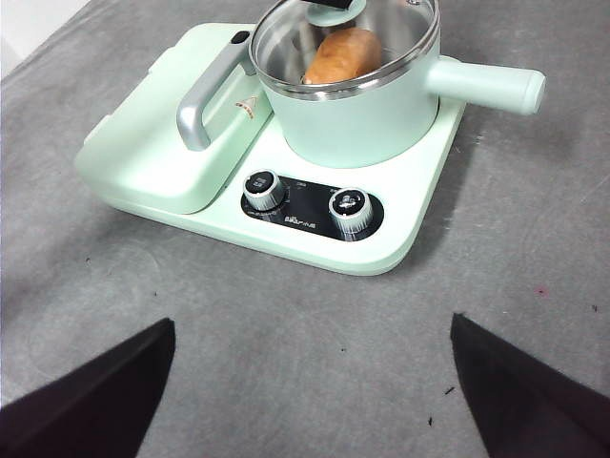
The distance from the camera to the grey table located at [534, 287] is 345 millimeters.
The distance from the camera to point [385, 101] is 334 millimeters.
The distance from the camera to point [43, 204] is 548 millimeters.
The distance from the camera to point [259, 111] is 438 millimeters.
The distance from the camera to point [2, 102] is 734 millimeters.
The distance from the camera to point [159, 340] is 111 millimeters.
